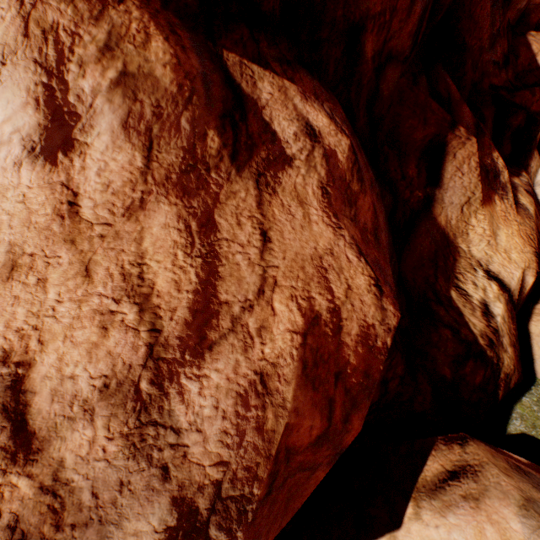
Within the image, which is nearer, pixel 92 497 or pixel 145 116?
pixel 92 497

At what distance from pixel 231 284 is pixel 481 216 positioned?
210 inches

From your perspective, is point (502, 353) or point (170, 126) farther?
point (502, 353)

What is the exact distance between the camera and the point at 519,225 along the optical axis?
5.33 meters

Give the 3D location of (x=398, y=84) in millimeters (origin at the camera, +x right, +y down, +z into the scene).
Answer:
(2320, -3339, 4867)

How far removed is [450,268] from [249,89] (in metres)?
4.32

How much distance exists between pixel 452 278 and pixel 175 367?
4892 mm

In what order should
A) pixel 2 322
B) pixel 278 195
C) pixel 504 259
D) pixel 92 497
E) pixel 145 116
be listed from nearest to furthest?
pixel 92 497, pixel 2 322, pixel 145 116, pixel 278 195, pixel 504 259

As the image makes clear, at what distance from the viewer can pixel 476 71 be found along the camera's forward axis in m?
7.95

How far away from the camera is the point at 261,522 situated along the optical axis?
171cm

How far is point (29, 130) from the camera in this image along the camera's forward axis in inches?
72.2

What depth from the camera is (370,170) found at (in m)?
3.84

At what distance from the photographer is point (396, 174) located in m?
4.61

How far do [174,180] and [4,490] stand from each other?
6.58 ft

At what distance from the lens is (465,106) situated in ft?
19.3

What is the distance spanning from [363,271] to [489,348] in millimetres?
3195

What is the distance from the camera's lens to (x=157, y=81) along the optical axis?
2088mm

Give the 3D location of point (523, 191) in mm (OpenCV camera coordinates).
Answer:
(5620, -1730, 5984)

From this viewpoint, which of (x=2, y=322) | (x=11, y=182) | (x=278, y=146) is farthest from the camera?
(x=278, y=146)

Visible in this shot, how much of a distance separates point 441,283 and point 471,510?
3.18m

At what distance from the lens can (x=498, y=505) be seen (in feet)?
7.28

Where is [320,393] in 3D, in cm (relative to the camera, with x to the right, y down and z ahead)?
(38, 93, 203)

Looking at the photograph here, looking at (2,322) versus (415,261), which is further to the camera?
(415,261)
